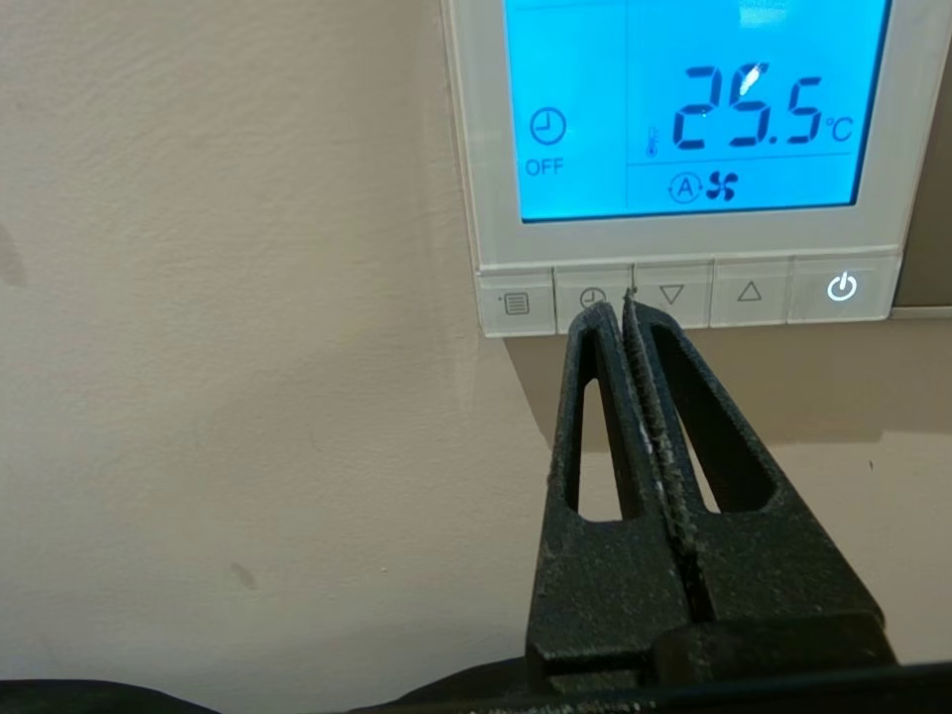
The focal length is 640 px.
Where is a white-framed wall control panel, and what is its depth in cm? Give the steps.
Pixel: (690, 244)
Endpoints: (466, 168), (919, 168)
Size in the image = 919 − 466 = 453 px
Actual size ≈ 8.1 cm
Depth = focal length × actual size ÷ size in the image = 640 × 8.1 ÷ 453 = 11.4 cm
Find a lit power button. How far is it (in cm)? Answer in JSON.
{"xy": [841, 287], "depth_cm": 12.4}
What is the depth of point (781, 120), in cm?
11.0
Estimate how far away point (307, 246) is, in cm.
14.0
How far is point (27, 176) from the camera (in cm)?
13.2
